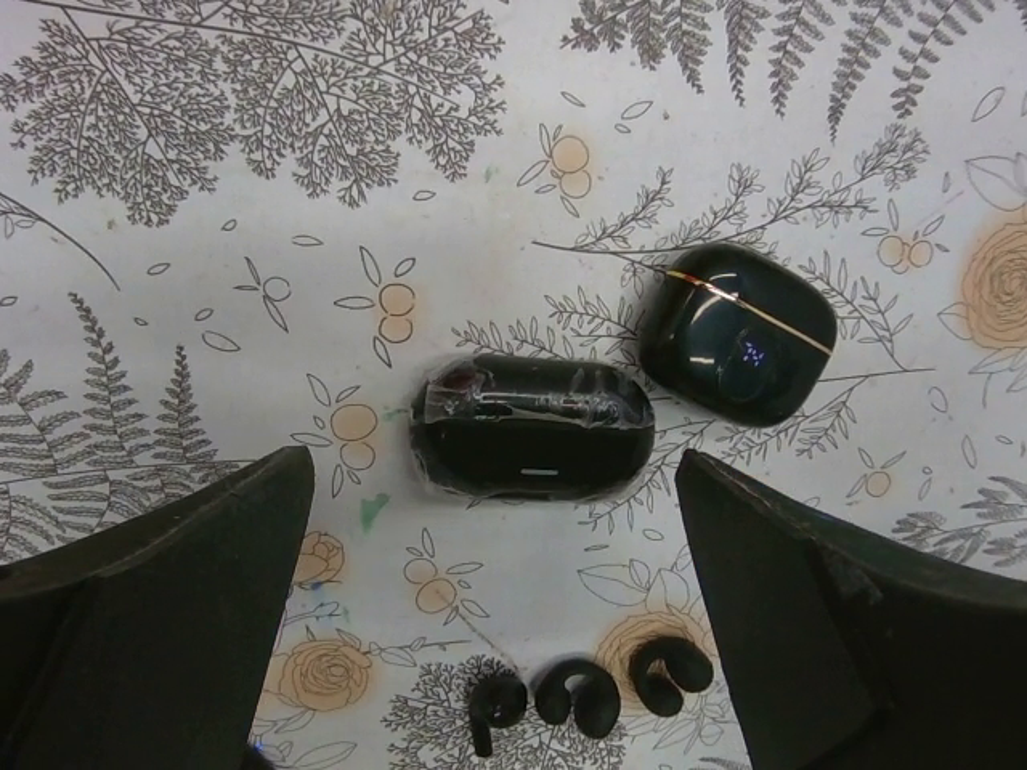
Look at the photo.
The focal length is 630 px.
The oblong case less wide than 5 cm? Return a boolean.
true
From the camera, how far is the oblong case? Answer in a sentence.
The distance between the lens and the oblong case is 15.9 cm.
